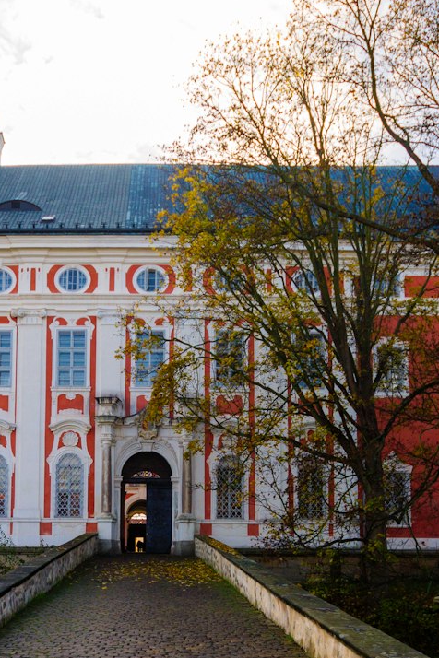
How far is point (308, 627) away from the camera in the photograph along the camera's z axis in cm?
925

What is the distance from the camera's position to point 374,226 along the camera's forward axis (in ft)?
40.5

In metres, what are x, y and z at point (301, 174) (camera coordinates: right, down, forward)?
(1.44, -2.77, 15.92)

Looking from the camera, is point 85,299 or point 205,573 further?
point 85,299

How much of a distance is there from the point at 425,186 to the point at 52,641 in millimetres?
19774

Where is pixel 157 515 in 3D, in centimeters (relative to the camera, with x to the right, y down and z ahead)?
(-209, 626, 2852)

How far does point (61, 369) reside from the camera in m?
28.2

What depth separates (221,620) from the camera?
38.1 ft

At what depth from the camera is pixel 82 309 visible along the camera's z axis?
28.6 m

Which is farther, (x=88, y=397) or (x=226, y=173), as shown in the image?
(x=88, y=397)

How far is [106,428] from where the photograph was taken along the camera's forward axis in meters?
27.5

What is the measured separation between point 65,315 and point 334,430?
1569 cm

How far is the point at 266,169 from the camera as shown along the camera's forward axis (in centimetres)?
1579

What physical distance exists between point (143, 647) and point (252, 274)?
7.85 meters

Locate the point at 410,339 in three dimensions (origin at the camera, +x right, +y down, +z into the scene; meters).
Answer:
(3.48, 0.21, 16.17)

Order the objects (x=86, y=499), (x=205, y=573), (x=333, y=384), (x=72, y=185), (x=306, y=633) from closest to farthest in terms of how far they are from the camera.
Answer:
(x=306, y=633) < (x=333, y=384) < (x=205, y=573) < (x=86, y=499) < (x=72, y=185)

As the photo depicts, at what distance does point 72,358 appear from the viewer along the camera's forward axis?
28317 mm

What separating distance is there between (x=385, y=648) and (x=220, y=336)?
900cm

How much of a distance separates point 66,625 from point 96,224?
20.8m

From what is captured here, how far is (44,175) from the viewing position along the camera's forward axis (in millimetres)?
33576

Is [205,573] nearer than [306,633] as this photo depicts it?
No

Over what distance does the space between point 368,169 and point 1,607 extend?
993 cm

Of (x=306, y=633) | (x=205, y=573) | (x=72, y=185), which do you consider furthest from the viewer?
(x=72, y=185)
